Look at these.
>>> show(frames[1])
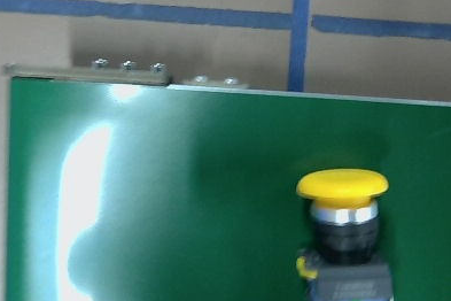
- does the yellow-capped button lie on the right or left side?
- Right.
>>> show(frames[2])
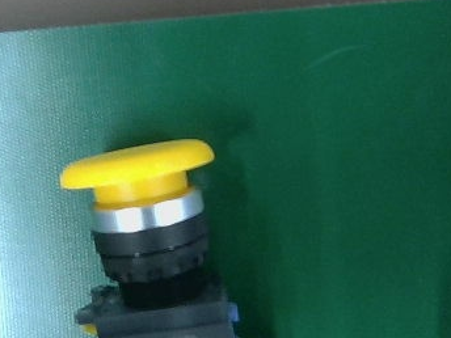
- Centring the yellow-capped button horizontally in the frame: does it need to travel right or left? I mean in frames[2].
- Right.
